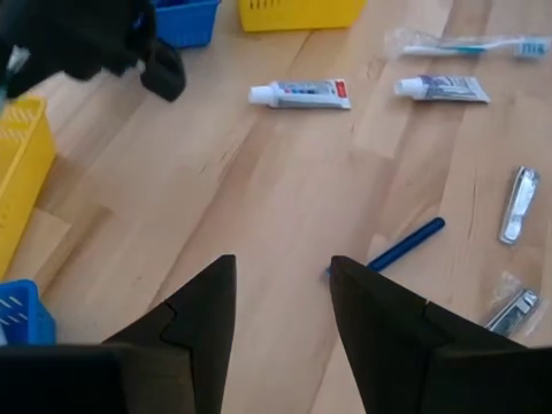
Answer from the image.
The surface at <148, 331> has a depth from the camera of 6 cm.
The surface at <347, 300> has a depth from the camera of 9 cm.
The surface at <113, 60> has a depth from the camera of 19 cm.
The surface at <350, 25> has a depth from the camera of 44 cm.
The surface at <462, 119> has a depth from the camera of 39 cm.
